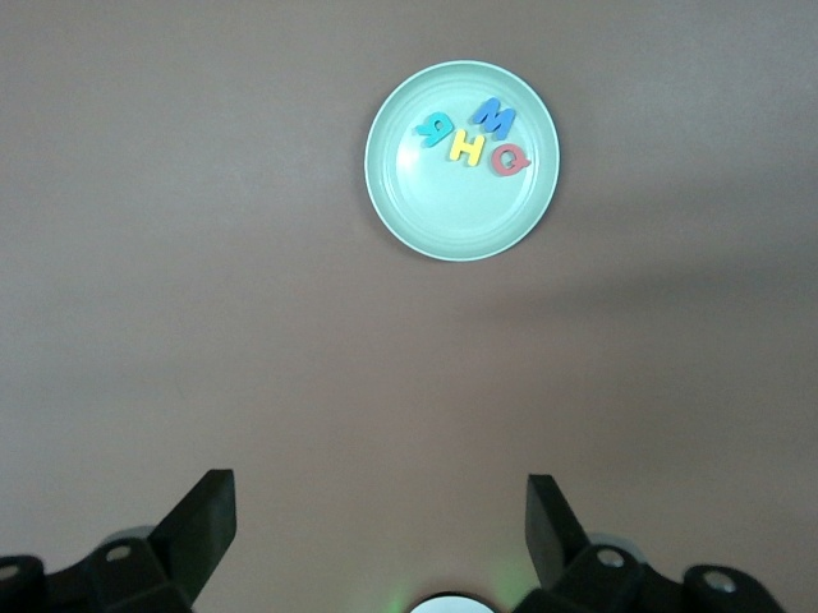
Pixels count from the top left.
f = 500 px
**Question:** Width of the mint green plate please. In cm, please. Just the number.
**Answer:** 19.9

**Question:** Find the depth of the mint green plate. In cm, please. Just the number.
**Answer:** 54.1

